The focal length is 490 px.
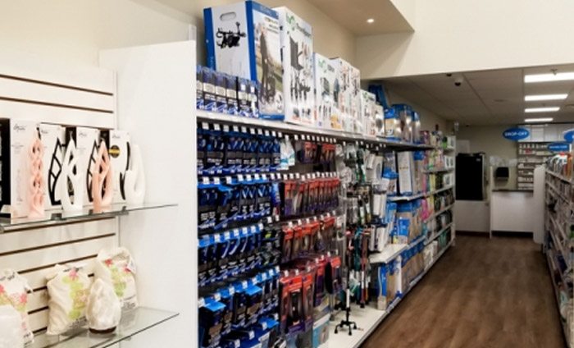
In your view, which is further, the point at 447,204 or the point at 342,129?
the point at 447,204

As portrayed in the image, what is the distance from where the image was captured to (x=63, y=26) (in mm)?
2115

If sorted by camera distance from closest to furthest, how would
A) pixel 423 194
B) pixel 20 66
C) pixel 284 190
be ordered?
1. pixel 20 66
2. pixel 284 190
3. pixel 423 194

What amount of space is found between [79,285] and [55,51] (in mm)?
992

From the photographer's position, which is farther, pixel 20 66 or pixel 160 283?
pixel 160 283

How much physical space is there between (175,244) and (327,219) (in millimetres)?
1810

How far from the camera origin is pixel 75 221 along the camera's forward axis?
6.65ft

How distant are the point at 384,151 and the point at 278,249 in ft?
13.4

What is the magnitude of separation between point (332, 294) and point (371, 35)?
3.50 metres

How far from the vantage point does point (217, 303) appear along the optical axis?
2.38m

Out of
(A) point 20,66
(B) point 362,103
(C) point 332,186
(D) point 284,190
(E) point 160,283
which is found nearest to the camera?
(A) point 20,66

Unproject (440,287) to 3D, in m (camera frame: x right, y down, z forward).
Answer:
(2.15, 1.59, 6.80)

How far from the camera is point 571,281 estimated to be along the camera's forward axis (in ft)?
14.3

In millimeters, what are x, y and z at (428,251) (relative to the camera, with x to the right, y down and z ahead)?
(2225, 1219, 7645)

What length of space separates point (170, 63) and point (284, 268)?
1.71 m

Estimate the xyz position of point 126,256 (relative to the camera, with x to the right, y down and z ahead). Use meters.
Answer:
(-0.74, 0.38, 2.24)

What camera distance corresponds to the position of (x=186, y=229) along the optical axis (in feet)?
7.07

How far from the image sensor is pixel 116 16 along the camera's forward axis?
238 centimetres

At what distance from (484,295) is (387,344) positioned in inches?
96.3

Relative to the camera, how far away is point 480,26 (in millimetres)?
5488

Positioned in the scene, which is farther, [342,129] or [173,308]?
[342,129]

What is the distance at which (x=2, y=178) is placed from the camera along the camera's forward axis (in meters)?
1.69

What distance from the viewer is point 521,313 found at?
5660 millimetres
